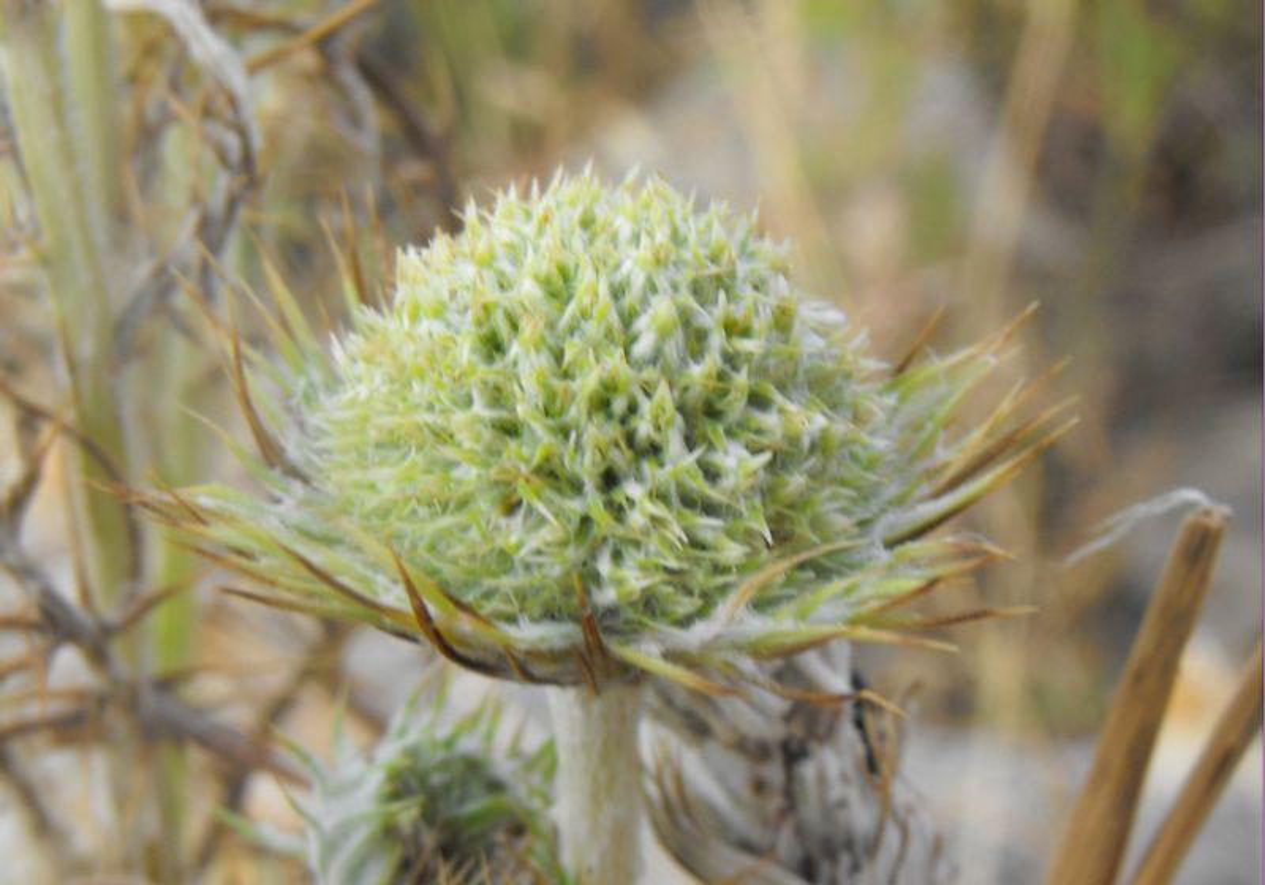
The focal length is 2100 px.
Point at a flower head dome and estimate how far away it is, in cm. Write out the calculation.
Location: (601, 451)
Edge pixels: (165, 501), (1044, 444)
Size in pixels = √((1044 - 165)² + (501 - 444)²) = 881 px
True size ≈ 6.0 cm
Distance = focal length · true size / size in pixels = 2100 · 6.0 / 881 = 14.3 cm
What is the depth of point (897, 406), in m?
0.16
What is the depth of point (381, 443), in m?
0.15
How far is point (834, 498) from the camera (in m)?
0.15
